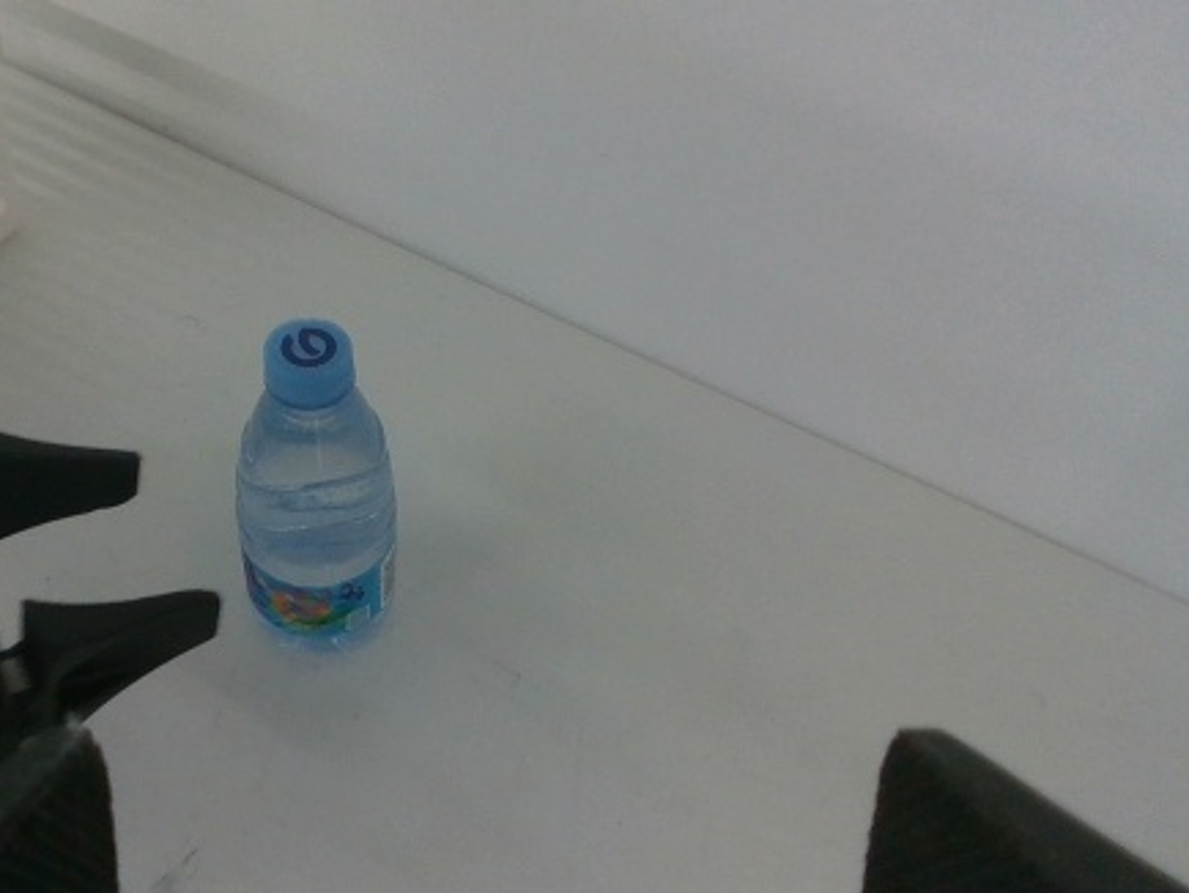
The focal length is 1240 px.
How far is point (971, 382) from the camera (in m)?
0.572
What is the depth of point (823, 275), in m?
0.577
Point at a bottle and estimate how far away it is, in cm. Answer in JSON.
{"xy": [310, 467], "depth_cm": 46.0}
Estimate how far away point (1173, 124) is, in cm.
44.6
